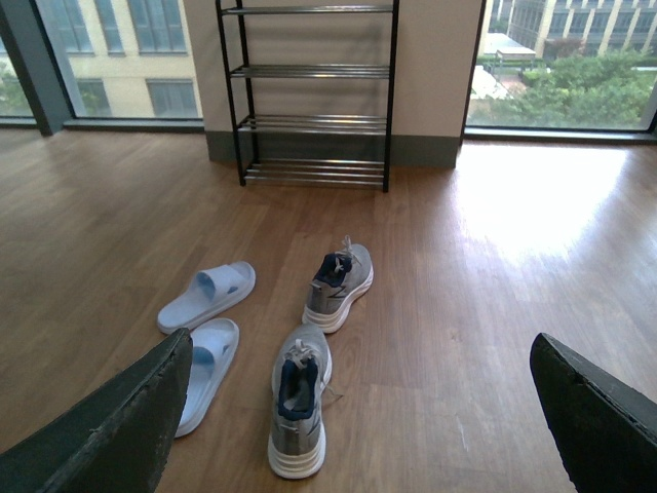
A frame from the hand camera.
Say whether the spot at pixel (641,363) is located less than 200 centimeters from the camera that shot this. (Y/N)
Y
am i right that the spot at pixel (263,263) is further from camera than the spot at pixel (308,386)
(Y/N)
Y
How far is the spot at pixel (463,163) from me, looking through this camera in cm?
About 158.8 centimeters
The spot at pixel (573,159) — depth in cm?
About 160.7 centimeters
